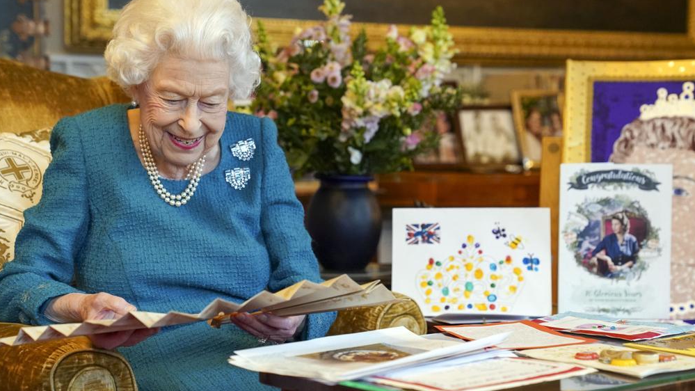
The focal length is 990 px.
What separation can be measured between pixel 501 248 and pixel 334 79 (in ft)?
2.37

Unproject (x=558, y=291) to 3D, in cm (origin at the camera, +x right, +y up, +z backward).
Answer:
(46, -21, -217)

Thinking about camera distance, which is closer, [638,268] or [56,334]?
[56,334]

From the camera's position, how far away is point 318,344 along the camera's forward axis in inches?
56.8

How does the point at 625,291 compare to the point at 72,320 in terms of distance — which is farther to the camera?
the point at 625,291

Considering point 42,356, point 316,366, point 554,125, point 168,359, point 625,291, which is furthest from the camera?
point 554,125

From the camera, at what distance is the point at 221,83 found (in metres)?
1.83

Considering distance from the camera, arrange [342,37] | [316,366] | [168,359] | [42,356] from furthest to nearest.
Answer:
[342,37]
[168,359]
[42,356]
[316,366]

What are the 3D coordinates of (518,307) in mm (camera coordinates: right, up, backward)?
(360, -235, -2088)

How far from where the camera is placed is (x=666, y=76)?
2441 mm

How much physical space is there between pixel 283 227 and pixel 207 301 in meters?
0.21

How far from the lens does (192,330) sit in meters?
1.87

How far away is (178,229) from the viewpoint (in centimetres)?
188

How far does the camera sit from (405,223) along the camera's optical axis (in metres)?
2.11

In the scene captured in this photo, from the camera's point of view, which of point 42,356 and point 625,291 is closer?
point 42,356

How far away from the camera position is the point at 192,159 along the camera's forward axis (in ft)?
6.16

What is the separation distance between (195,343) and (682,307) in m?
1.21

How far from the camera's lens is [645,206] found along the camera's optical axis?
2184mm

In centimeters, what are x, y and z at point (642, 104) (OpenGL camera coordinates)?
(72, 22, -243)

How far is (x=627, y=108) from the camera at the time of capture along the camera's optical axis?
245 cm

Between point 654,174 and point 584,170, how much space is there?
0.15 m

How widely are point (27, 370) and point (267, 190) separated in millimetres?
635

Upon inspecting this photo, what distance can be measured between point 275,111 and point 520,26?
87.6 inches
